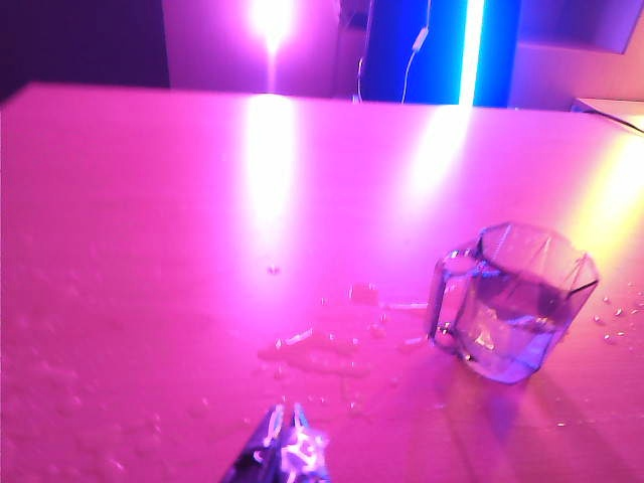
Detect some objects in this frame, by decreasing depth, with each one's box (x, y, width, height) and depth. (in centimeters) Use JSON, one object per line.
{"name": "white cable", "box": [400, 0, 32, 104], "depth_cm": 127.8}
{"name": "water puddle", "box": [349, 283, 30, 23], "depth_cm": 42.7}
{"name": "water puddle", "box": [396, 335, 32, 19], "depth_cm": 37.6}
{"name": "water puddle", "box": [258, 328, 112, 50], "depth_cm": 36.2}
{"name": "water puddle", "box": [187, 397, 23, 22], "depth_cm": 31.0}
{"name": "clear glass mug", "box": [427, 222, 172, 161], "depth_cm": 30.8}

